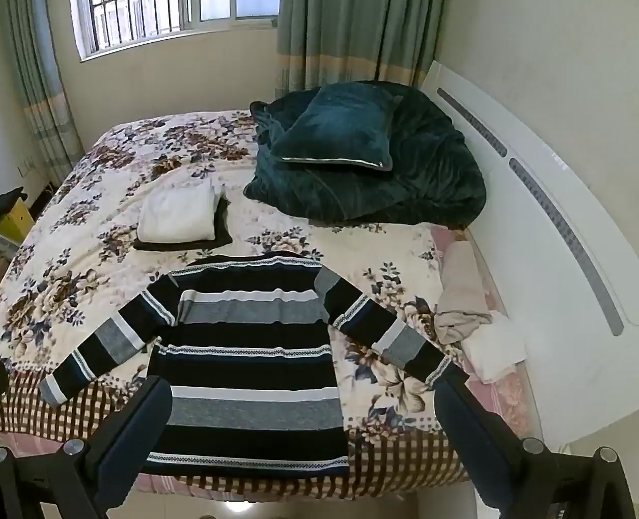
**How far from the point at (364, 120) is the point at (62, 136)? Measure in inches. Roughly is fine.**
81

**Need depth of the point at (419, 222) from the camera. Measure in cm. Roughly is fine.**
109

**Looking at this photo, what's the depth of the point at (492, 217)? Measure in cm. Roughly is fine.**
100

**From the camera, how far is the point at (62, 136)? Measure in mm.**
1542

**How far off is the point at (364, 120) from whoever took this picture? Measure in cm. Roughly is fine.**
104

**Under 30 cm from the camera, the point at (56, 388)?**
nope

